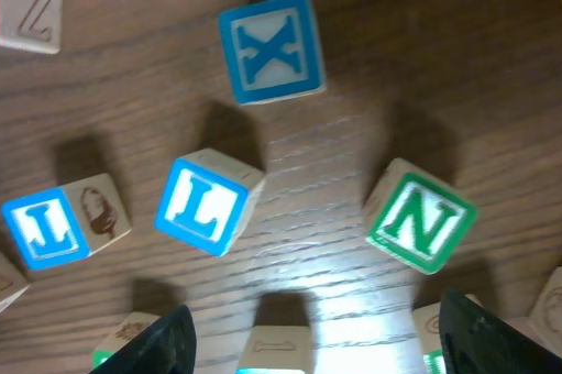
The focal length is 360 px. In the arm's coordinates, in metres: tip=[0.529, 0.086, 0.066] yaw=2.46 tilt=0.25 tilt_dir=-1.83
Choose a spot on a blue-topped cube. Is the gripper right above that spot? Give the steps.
Blue-topped cube: pixel (268, 28)
Going straight down, the gripper lands at: (322, 242)
Gap right in the picture: about -0.016 m
Gap up in the picture: about 0.083 m
Picture right, in the arm's axes = (cos(yaw), sin(yaw)) = (cos(2.46), sin(2.46)) = (-0.777, 0.630)
Picture up, in the arm's axes = (-sin(yaw), cos(yaw)) = (-0.630, -0.777)
Move = gap right * picture right + gap up * picture up = -0.016 * (-0.777, 0.630) + 0.083 * (-0.630, -0.777) = (-0.040, -0.075) m
New position = tip + move = (0.529, 0.086) + (-0.040, -0.075) = (0.489, 0.011) m
Distance to move = sqrt((-0.040)^2 + (-0.075)^2) = 0.085 m
Lined up (within 0.02 m)? 0.085 >= 0.02, so no
